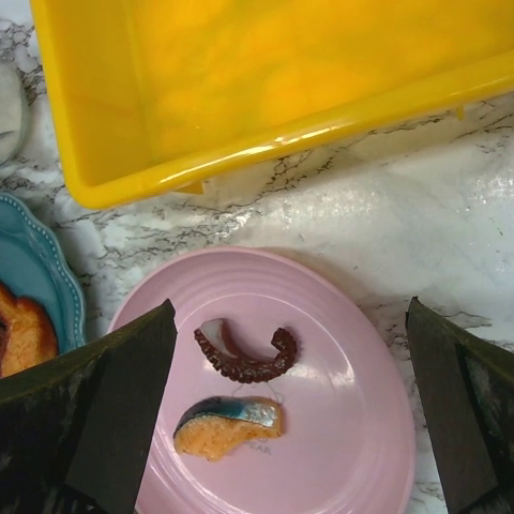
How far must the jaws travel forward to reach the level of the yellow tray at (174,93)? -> About 0.169 metres, forward only.
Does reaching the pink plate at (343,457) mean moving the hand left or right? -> Right, as far as I can tell.
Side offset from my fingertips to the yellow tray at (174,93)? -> For the yellow tray at (174,93): 0.077 metres left.
